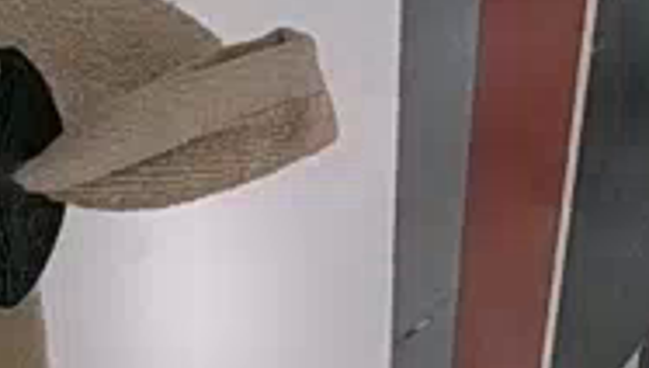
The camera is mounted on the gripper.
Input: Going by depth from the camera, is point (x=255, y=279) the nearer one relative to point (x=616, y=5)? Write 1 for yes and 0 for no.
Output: 1
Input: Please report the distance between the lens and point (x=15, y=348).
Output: 41cm.
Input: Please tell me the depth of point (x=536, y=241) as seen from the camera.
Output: 322cm.
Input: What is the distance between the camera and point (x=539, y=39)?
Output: 286cm.
